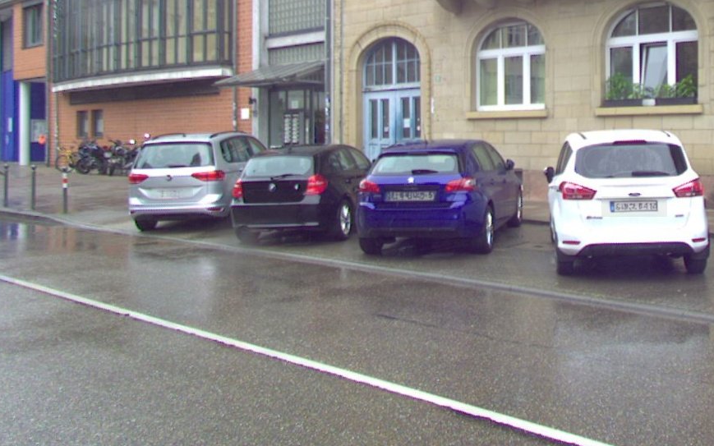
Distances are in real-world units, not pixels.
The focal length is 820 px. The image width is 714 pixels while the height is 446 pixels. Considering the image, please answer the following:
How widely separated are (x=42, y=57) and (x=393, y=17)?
21115 mm

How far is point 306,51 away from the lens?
22759mm

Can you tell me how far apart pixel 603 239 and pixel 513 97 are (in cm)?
907

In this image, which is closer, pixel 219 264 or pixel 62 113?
pixel 219 264

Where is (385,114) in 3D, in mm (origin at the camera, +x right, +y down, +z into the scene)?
(782, -2779, 21704)

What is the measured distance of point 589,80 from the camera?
15.0m

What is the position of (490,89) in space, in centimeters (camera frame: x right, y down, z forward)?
(293, -282, 1764)

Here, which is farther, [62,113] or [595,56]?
[62,113]

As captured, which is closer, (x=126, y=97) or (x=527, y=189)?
(x=527, y=189)

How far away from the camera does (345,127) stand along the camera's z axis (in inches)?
830

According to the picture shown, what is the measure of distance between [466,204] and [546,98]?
6.36 m

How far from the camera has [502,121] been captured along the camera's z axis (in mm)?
16660

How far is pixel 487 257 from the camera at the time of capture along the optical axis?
1051 centimetres

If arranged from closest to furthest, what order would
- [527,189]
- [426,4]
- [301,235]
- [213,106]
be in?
[301,235], [527,189], [426,4], [213,106]

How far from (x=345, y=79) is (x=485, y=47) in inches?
181

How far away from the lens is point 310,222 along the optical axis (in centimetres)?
1195

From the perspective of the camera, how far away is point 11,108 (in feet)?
129

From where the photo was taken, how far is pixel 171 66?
92.0ft

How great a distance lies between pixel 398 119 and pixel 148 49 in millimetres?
10619

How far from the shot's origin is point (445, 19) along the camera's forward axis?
1765 centimetres

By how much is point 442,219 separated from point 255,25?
15332 millimetres

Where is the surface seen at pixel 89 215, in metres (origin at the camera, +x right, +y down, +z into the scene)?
(-5.42, -0.20, 18.04)

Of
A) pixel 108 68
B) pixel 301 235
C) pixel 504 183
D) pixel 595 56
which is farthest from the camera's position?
pixel 108 68
